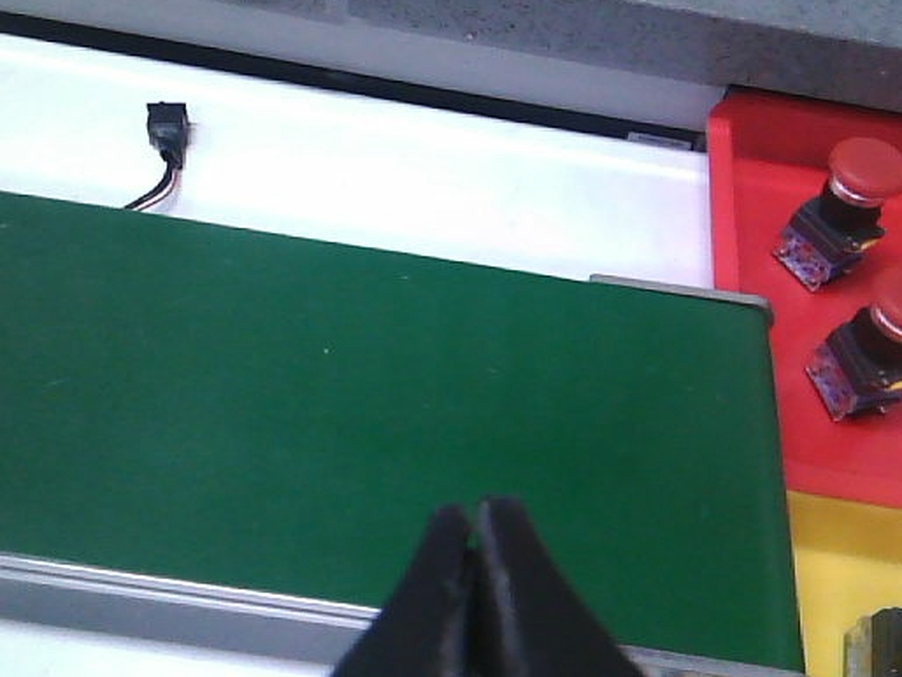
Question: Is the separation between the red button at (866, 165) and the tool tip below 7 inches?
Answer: no

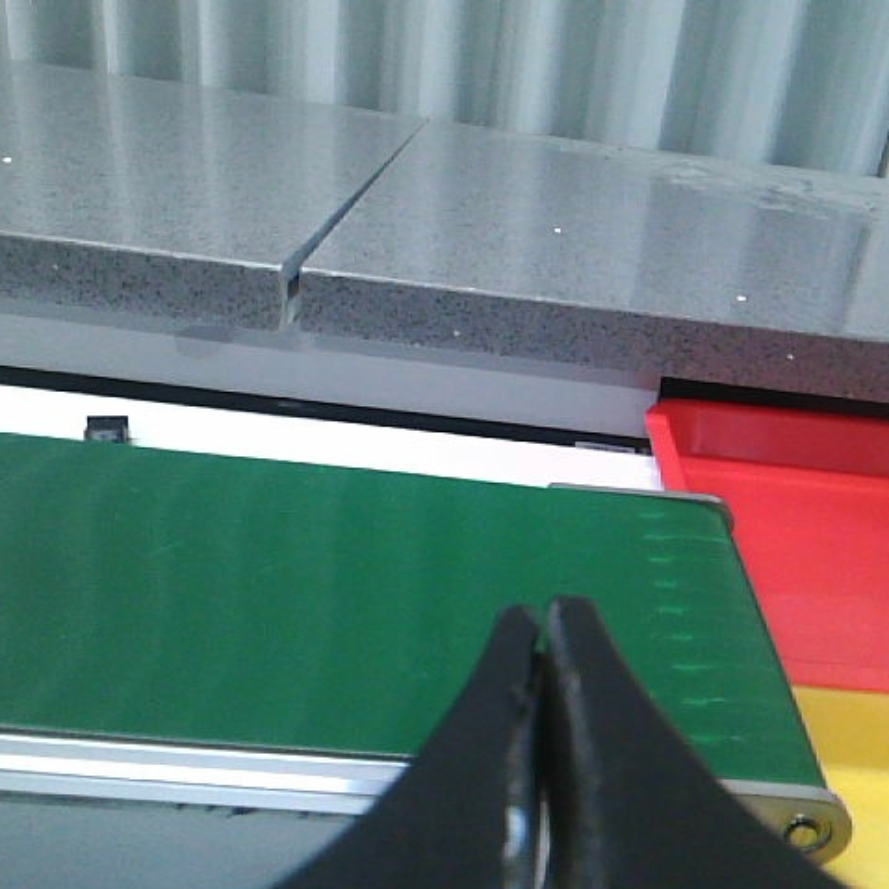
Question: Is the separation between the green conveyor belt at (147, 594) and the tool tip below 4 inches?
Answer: no

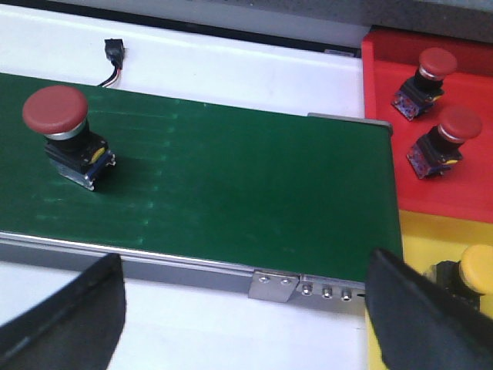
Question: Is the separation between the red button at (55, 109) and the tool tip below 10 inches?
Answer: yes

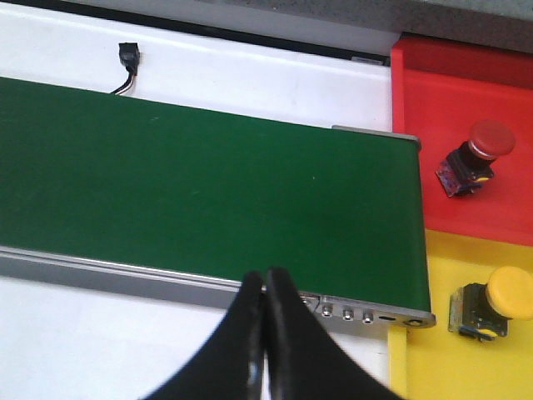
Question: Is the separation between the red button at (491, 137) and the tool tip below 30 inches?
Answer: yes

